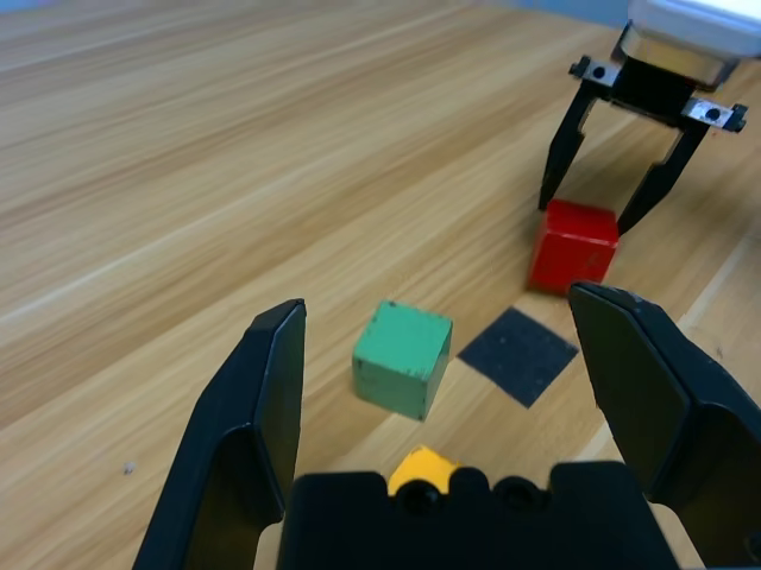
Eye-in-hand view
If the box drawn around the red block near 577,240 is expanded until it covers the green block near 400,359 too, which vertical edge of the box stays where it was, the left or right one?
right
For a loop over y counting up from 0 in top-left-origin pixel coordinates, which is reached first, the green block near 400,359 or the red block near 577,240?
the red block
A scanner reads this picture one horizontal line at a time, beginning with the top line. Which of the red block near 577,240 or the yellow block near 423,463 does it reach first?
the red block
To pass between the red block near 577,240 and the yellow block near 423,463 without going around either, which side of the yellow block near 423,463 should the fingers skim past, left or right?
right
